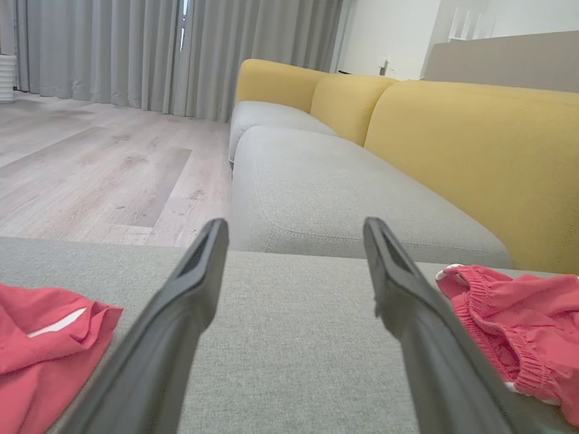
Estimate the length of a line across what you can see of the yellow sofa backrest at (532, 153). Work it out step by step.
True size ≈ 40.9 cm
Endpoints: (513, 259), (545, 90)
Size in pixels = √((545 - 513)² + (259 - 90)²) = 172 px
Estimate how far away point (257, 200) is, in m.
0.716
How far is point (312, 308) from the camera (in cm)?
31.9
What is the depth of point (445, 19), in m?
1.709
